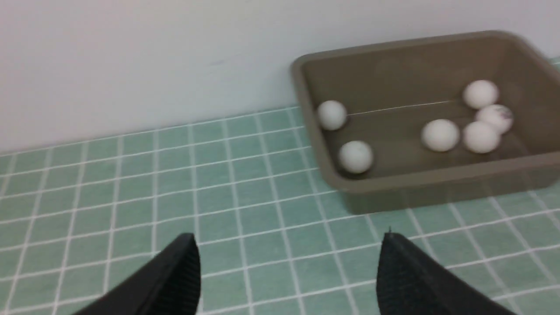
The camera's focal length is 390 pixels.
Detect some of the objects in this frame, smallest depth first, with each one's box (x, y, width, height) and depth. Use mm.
white ball: [339, 140, 35, 34], 473 mm
white ball: [463, 121, 38, 33], 490 mm
white ball: [421, 119, 38, 33], 491 mm
white ball: [476, 105, 37, 29], 497 mm
white ball: [317, 100, 30, 30], 518 mm
white ball: [463, 80, 36, 29], 523 mm
brown tray: [292, 31, 268, 182], 549 mm

